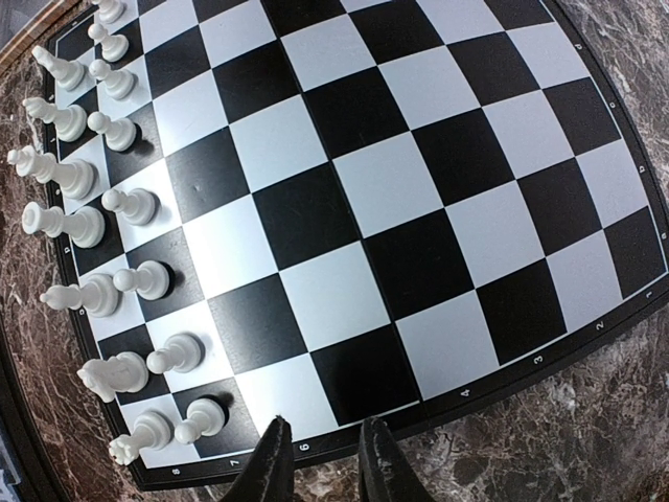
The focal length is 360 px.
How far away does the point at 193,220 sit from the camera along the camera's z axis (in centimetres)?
13.5

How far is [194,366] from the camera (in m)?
0.13

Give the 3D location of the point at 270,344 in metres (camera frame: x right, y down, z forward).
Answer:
(-0.020, 0.035, 0.129)

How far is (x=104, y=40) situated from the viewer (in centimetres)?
13.4

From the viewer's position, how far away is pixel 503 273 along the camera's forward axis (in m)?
0.12

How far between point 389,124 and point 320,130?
2.6 cm

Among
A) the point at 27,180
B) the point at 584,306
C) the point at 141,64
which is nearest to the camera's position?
the point at 584,306

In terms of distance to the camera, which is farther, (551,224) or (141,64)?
(141,64)

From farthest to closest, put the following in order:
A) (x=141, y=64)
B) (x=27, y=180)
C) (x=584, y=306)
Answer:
(x=27, y=180), (x=141, y=64), (x=584, y=306)

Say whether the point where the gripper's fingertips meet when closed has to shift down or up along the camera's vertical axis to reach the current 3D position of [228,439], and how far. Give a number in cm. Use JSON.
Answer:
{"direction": "down", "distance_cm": 2.5}

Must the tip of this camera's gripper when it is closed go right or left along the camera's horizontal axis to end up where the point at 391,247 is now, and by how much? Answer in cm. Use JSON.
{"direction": "right", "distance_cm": 2.3}

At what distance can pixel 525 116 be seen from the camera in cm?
12.1

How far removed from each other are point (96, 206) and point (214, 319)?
3.13 inches

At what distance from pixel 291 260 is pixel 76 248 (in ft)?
0.35

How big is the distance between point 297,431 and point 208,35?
0.579 feet

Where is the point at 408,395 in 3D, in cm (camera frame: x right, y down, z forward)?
(3.1, 5.3, 12.2)

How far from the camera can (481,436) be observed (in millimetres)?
132

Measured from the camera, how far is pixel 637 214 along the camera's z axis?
0.371 feet

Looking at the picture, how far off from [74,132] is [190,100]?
6.6 cm

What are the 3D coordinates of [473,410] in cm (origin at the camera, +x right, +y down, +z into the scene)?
(5.7, 6.1, 12.0)

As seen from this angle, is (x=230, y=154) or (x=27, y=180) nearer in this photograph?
(x=230, y=154)

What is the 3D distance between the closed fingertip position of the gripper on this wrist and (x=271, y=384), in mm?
40

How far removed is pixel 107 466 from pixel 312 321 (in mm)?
156

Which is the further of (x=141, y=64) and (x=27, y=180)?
(x=27, y=180)

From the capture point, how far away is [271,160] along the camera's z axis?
0.13 m

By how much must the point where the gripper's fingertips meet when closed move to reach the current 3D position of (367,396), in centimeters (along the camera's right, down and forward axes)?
(1.5, 0.1, 3.0)

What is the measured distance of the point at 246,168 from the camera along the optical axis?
134mm
